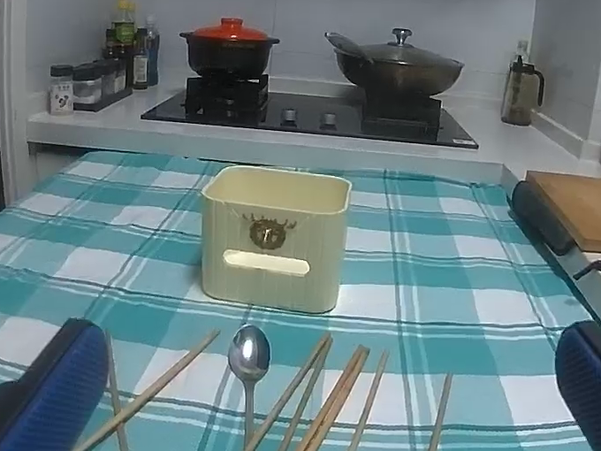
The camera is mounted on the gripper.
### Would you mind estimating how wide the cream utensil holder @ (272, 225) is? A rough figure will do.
Approximately 6 inches

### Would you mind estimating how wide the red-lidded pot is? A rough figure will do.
Approximately 8 inches

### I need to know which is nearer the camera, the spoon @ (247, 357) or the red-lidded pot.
The spoon

